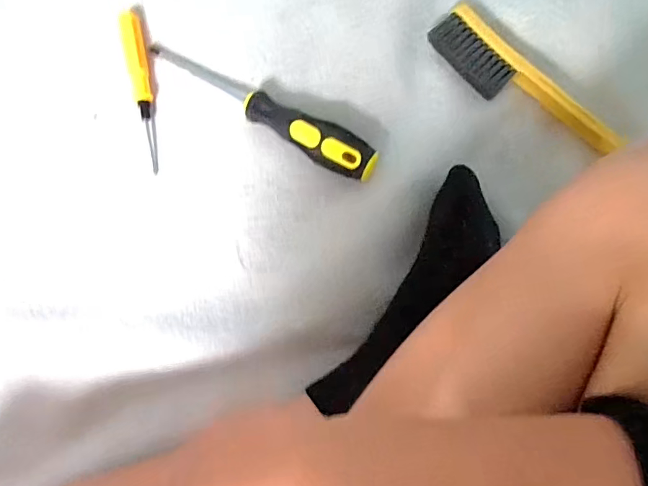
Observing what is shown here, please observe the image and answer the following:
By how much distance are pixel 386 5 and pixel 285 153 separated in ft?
0.437

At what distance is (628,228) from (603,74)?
0.197 meters

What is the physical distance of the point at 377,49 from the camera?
1.130ft

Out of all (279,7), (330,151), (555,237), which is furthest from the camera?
(279,7)

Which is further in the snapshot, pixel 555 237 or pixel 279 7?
pixel 279 7

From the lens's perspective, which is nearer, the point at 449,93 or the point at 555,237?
the point at 555,237

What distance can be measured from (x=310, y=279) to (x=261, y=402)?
0.099 m

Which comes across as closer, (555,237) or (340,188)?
(555,237)

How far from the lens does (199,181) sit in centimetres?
36.4

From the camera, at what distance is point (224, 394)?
33.7 centimetres

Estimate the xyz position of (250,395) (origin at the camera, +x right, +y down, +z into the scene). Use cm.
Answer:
(-5.5, 11.5, 33.6)

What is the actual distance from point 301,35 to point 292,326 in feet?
0.747

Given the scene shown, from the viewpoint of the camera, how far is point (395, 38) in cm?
34.2

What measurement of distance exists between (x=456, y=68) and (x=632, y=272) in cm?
20.8

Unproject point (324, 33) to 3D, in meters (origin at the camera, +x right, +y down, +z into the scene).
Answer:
(0.000, -0.162, 0.352)

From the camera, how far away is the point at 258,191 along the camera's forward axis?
1.180ft

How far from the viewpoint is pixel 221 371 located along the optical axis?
0.339m

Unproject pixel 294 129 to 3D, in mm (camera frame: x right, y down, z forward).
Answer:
(-22, -83, 331)

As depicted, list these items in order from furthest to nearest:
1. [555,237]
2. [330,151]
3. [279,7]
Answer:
[279,7], [330,151], [555,237]

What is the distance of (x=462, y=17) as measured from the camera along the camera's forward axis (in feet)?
1.064

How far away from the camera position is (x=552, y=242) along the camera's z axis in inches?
8.56

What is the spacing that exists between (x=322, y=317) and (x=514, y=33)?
0.253 m

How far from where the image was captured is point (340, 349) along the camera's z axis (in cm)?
33.7
